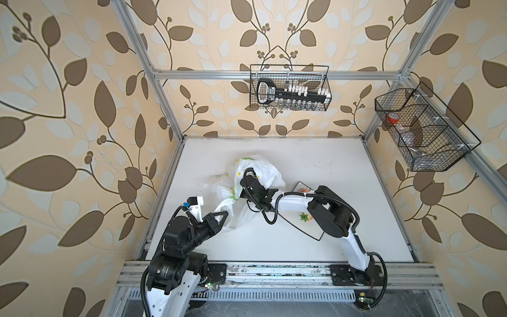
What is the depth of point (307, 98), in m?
0.859
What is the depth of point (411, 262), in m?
0.790
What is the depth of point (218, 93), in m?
1.038
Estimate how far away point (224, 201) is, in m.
0.691
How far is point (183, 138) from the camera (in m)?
1.265
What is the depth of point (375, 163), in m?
1.158
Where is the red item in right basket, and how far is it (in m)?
(392, 120), 0.906 m
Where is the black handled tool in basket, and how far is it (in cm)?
(267, 92), 85.9 cm
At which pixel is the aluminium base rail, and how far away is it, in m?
(245, 281), 0.740 m
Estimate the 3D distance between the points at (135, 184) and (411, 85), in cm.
129.2
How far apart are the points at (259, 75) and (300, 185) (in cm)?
57.6
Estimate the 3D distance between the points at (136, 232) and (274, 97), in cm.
85.2
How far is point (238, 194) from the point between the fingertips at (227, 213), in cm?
8.7
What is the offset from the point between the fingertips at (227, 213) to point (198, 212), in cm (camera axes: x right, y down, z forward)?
-8.2, -2.2, -7.0
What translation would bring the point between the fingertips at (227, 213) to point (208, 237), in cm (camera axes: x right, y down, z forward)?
-4.5, 5.0, -9.0
